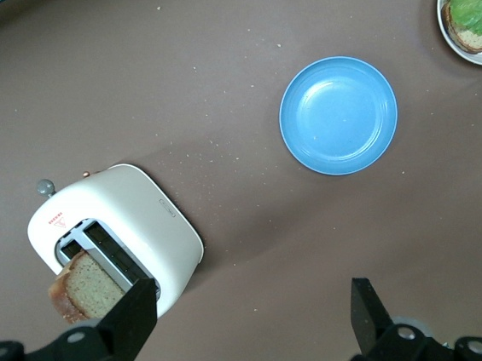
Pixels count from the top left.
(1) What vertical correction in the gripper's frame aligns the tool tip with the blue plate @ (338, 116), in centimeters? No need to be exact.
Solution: 10 cm up
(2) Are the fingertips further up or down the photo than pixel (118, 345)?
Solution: up
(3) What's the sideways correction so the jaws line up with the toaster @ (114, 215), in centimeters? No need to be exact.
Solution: 20 cm to the left
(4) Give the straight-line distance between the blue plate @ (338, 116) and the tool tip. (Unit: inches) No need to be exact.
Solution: ~17 in
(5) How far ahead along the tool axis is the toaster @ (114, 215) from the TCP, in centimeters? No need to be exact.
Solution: ~27 cm
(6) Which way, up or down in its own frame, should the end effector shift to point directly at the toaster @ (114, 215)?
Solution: down
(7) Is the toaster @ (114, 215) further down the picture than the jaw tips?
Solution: no
